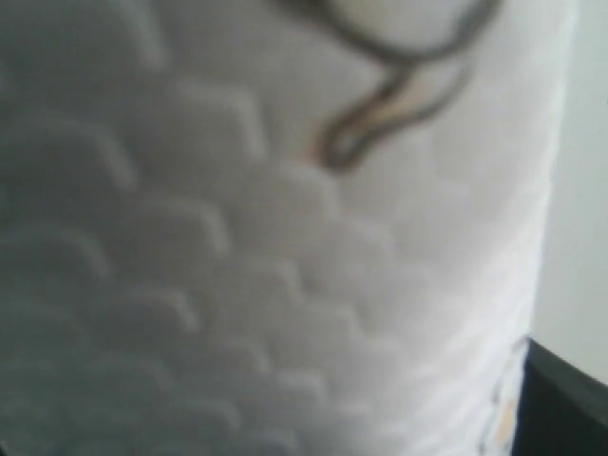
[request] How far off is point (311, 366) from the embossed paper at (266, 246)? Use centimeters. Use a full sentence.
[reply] The distance separating the embossed paper at (266, 246) and point (311, 366) is roughly 1.7 centimeters.
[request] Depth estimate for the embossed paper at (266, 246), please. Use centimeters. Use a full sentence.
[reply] Relative to the camera, the embossed paper at (266, 246) sits at a depth of 5.1 centimeters.
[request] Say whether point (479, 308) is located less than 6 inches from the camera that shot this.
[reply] Yes
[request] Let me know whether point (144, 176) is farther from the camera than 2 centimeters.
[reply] Yes
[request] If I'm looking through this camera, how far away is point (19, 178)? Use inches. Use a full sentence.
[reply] The camera is separated from point (19, 178) by 1.8 inches.
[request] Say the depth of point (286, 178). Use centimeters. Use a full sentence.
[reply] The distance from the camera to point (286, 178) is 4.9 centimeters.
